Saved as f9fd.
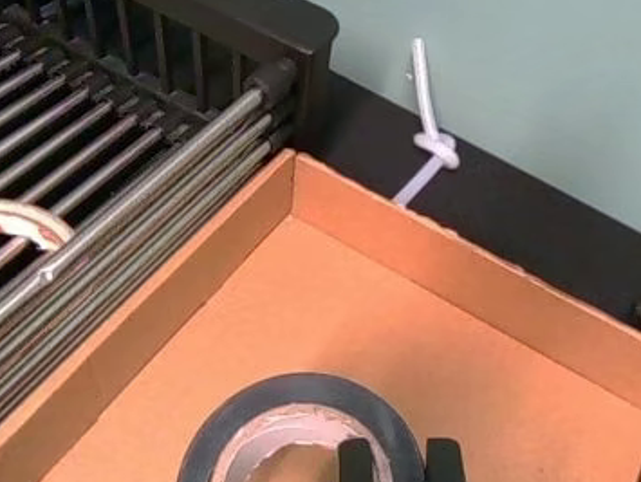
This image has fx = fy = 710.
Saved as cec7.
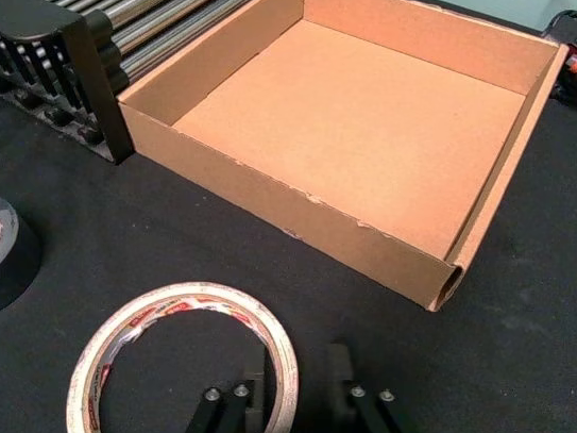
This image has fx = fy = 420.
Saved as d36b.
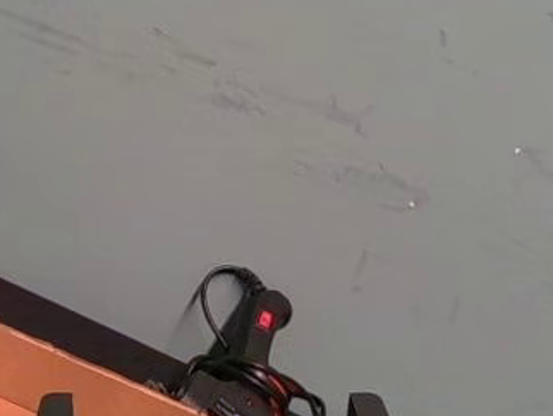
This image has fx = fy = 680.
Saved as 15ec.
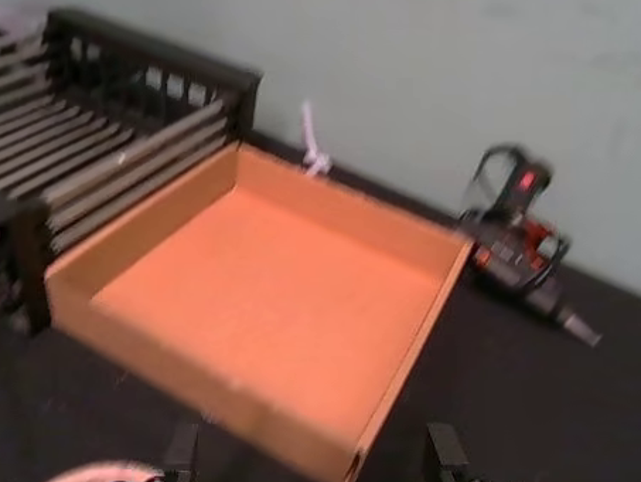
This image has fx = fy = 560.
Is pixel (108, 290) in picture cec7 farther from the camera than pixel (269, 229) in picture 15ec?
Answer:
no
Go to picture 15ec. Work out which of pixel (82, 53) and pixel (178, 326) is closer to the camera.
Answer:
pixel (178, 326)
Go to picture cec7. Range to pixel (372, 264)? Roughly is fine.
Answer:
198mm
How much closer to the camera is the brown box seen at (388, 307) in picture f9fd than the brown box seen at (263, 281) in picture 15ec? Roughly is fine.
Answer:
71mm
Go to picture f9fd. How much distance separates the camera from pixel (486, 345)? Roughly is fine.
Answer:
304mm
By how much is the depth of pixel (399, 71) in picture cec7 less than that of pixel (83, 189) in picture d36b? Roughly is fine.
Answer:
91mm
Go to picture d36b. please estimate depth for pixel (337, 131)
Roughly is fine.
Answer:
391mm
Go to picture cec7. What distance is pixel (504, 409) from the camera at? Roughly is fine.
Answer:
170mm
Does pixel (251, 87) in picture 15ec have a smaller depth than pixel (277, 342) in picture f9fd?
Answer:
no
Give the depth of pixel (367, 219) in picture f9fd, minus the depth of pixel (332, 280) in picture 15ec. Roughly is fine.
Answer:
-85mm
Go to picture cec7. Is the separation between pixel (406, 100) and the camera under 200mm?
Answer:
no
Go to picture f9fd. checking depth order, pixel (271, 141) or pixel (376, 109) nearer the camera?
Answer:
pixel (271, 141)
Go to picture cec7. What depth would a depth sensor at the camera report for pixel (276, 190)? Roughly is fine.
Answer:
201mm
